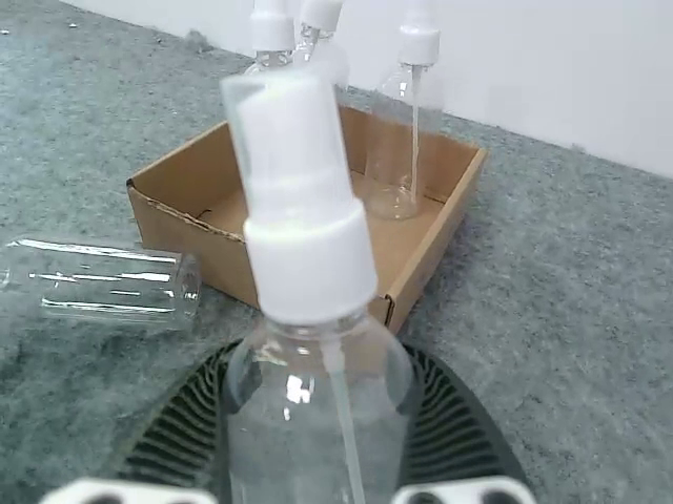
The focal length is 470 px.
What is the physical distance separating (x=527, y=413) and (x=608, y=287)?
0.13 meters

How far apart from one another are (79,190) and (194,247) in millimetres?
140

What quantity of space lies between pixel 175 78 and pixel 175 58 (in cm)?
5.0

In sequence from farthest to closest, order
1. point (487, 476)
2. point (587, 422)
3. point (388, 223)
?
point (388, 223), point (587, 422), point (487, 476)

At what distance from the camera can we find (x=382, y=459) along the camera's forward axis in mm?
101

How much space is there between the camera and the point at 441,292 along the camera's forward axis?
30.4 cm

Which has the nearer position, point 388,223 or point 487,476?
point 487,476

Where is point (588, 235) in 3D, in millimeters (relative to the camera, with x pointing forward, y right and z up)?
(360, 183, 13)

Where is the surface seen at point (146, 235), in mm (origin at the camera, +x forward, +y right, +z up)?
(285, -119, 10)

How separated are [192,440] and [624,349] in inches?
10.88

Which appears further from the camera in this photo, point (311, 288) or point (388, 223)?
point (388, 223)

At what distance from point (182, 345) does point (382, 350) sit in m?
0.18

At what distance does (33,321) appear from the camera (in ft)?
0.83

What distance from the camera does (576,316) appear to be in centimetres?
29.7

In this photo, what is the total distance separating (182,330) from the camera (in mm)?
256

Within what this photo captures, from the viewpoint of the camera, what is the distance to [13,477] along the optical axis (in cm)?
20.3

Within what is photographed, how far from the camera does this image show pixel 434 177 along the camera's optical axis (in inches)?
14.56

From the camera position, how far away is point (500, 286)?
0.31 metres

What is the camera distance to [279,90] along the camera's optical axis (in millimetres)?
78

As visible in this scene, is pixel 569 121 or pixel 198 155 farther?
pixel 569 121

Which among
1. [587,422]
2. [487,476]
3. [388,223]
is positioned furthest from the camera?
[388,223]

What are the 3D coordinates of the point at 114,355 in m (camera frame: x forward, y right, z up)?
(0.243, -0.118, -0.052)
